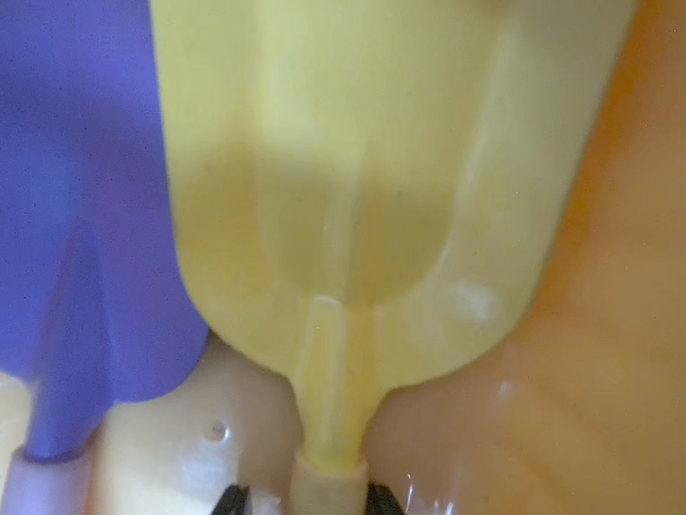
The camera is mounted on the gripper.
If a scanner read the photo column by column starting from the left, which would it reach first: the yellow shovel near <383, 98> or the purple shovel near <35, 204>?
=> the purple shovel
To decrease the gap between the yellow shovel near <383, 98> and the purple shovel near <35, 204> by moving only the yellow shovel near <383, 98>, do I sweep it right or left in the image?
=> left
